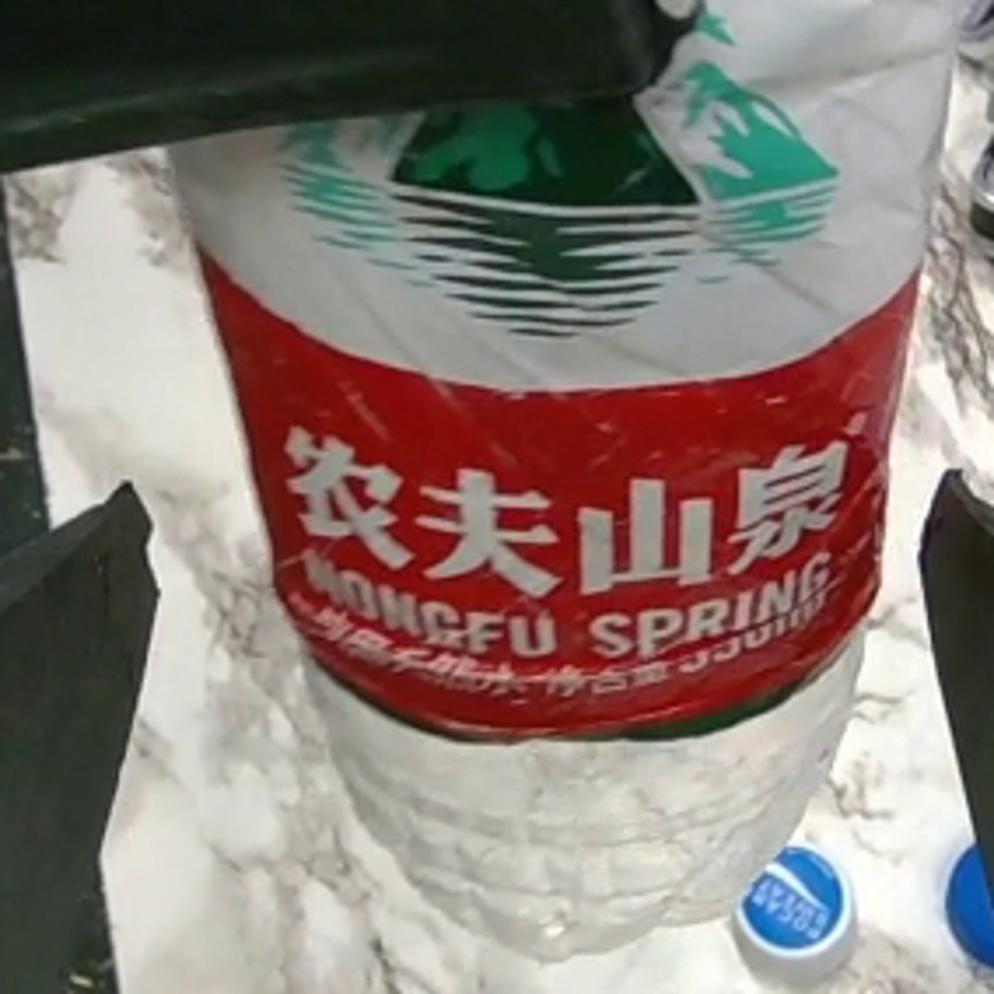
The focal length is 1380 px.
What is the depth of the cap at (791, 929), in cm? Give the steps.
Physical span ≈ 3.0 cm
Endpoints: (754, 967), (843, 878)
Span in the image = √((843 − 754)² + (967 − 878)²) = 126 px
Distance = focal length × physical span / span in the image = 1380 × 3.0 / 126 = 32.9 cm
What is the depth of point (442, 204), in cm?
9.2
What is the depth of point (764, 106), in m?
0.089
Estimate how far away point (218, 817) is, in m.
0.379
